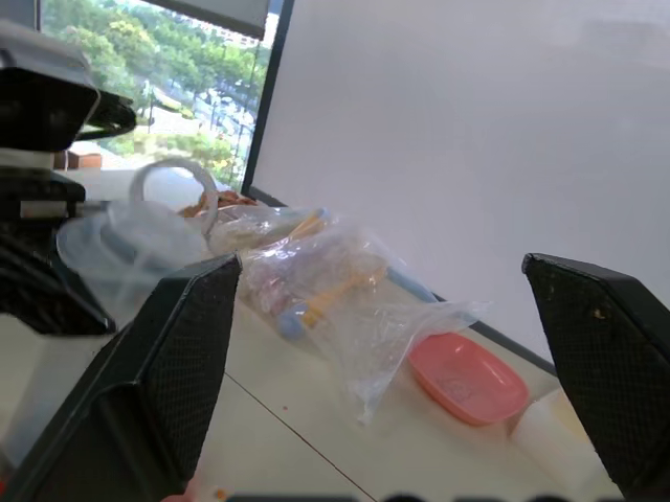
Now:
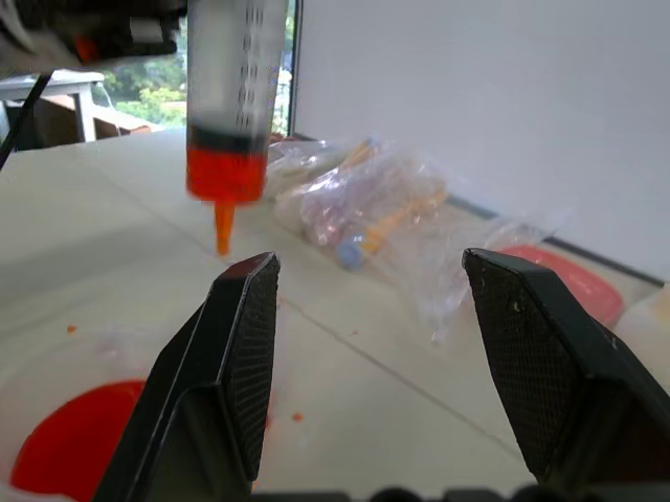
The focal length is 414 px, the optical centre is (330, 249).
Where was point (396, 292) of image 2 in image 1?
[329, 368]
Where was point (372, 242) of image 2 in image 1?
[311, 315]
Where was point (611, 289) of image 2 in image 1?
[520, 381]
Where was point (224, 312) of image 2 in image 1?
on the gripper
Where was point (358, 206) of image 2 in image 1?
[303, 278]
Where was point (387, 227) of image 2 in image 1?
[328, 302]
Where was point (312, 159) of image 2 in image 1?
[265, 225]
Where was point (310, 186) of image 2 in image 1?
[260, 253]
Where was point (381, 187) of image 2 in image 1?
[327, 262]
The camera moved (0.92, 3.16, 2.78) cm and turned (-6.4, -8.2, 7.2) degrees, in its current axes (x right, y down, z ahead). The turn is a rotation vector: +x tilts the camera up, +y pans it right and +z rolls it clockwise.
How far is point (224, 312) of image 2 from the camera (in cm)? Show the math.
Match in image 1: it moves with the camera, so can't triangulate
Depth by eye: about 7.0 cm
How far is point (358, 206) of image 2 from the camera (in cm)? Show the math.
Match in image 1: (303, 278)
Lens distortion: small
With the camera's turn undone = (303, 278) rotated by (6.4, 8.2, -7.2) degrees = (363, 231)
Parallax in y = 231 - 206 = 25 px
Pixels from centre = 231 - 249 = -18 px
Depth = (focal length * move down - pixels from centre * move ahead) / parallax = (414 * 3.16 - (-18) * 2.78) / 25 = (1308.24 - (-50.04)) / 25 = 1358.28 / 25 = 54.3 cm
